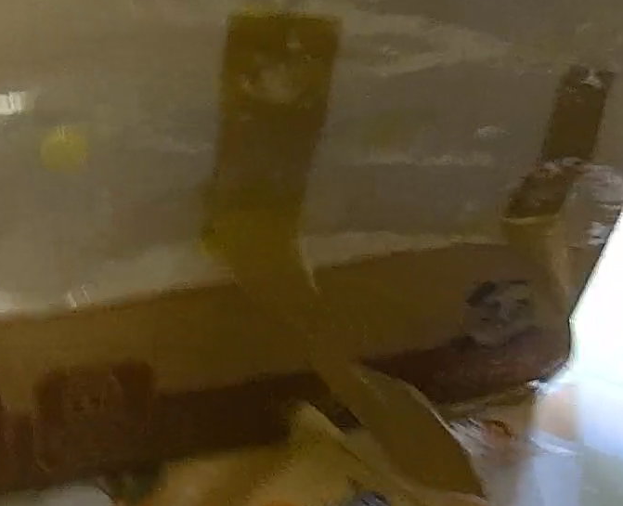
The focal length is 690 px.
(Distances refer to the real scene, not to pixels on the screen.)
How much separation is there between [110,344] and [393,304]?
91 mm

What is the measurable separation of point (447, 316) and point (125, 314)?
11.5 centimetres

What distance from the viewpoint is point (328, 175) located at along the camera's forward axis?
18.0cm

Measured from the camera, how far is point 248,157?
0.166 m

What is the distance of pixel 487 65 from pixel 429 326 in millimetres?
94

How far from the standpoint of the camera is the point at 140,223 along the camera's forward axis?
0.160m

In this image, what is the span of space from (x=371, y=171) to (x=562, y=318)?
0.142 metres

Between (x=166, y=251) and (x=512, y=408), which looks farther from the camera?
(x=512, y=408)

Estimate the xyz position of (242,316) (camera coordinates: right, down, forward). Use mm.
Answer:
(-19, 17, 192)

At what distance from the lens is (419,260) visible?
0.704ft

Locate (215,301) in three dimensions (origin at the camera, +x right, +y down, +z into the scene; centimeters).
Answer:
(-2.6, 1.3, 18.5)

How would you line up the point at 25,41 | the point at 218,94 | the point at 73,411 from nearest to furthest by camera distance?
the point at 25,41 < the point at 218,94 < the point at 73,411

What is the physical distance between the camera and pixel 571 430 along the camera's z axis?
28.4 centimetres

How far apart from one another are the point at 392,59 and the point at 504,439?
169 mm

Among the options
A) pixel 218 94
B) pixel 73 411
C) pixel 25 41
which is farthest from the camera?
pixel 73 411

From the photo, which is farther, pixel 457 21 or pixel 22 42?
pixel 457 21

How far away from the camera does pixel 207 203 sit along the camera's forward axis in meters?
0.167

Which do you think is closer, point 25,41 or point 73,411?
point 25,41

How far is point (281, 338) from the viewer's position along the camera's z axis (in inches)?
8.11

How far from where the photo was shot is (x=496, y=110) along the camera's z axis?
195mm

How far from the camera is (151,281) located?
0.170 meters

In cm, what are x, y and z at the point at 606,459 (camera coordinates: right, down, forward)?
(12.9, 8.5, 27.2)

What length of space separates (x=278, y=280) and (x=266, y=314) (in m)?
0.015
